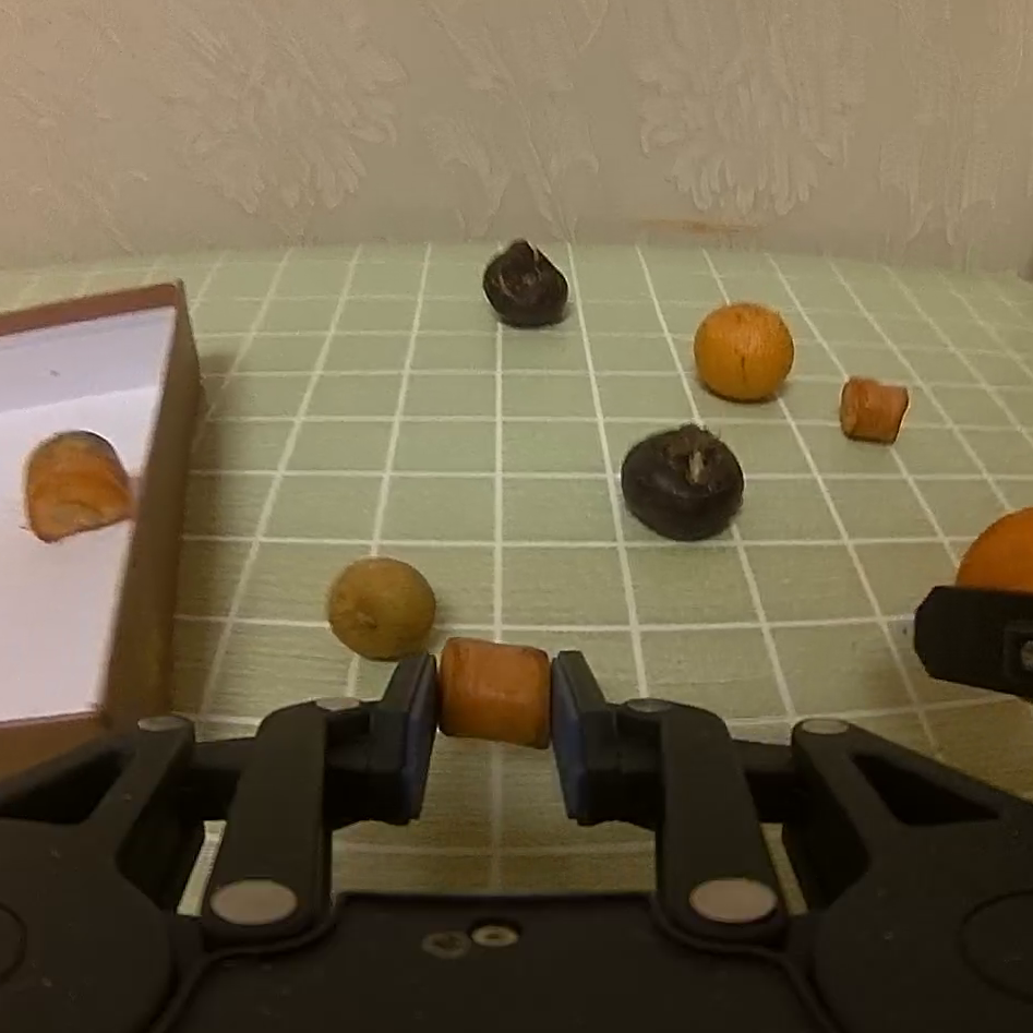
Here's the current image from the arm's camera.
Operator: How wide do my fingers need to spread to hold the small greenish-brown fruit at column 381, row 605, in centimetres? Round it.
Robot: 3 centimetres
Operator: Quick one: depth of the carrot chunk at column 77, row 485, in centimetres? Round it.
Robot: 23 centimetres
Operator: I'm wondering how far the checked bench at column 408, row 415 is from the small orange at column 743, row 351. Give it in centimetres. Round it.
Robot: 13 centimetres
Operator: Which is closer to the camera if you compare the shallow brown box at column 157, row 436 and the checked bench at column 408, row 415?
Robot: the shallow brown box
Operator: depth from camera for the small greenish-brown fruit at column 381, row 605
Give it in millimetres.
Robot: 198 millimetres
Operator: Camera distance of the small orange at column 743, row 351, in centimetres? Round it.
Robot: 30 centimetres
